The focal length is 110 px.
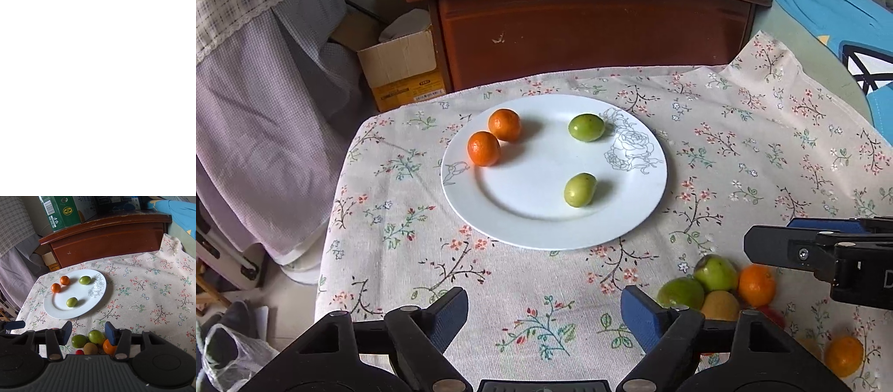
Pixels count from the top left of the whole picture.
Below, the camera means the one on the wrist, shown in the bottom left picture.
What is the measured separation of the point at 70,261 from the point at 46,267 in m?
0.27

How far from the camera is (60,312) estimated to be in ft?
0.95

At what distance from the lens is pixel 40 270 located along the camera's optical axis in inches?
23.72

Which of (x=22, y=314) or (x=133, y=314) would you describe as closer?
(x=133, y=314)

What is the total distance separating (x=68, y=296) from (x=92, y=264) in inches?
6.29

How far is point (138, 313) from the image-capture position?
9.67 inches

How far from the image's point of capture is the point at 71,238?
0.36 metres

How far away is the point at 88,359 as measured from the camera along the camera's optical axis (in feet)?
0.18

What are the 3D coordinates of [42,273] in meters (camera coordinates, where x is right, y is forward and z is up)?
(-0.337, 0.616, 0.129)

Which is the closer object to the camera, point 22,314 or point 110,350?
point 110,350

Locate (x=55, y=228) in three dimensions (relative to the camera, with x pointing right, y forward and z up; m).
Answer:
(-0.145, 0.331, 0.236)

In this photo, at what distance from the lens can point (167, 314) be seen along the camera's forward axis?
0.22 metres

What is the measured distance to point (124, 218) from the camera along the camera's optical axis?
29.2cm

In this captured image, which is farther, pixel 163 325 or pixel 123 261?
pixel 123 261

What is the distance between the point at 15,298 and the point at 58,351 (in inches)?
28.30

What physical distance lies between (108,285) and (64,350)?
8.31 inches

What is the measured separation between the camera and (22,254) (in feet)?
1.59
